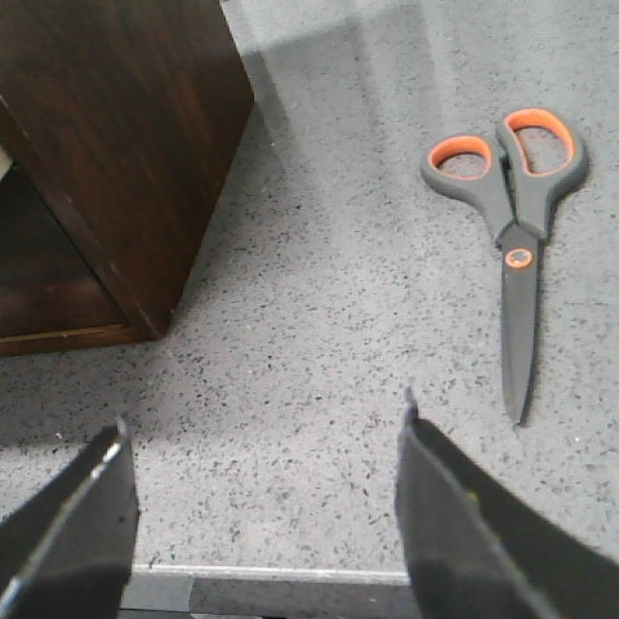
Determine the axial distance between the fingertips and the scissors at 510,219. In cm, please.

Around 19 centimetres.

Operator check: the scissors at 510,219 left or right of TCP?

Right.

